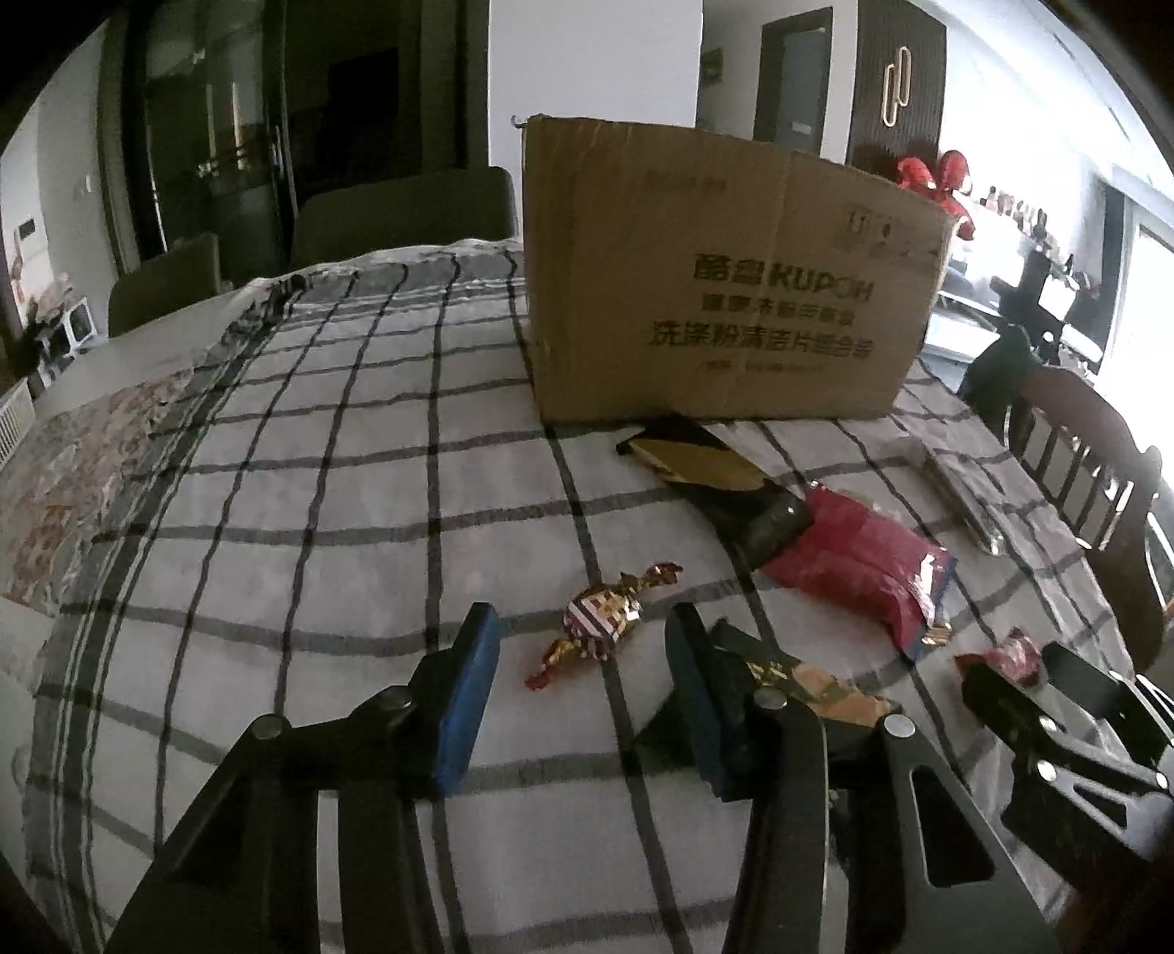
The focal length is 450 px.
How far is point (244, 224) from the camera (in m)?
1.02
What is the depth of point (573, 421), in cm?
22.2
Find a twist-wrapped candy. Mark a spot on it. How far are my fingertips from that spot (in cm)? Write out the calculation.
Where the fingertips would meet: pixel (580, 616), depth ≈ 13.1 cm
Twist-wrapped candy: pixel (601, 614), depth ≈ 13.6 cm
Forward = object depth - fingertip depth = 13.6 - 13.1 = 0.5 cm
Right of the fingertips ≈ 0.6 cm
Down from the fingertips ≈ 0.1 cm
Total distance = √(forward² + right² + down²) = √(0.5² + 0.6² + 0.1²) = 0.8 cm
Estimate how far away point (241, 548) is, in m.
0.16
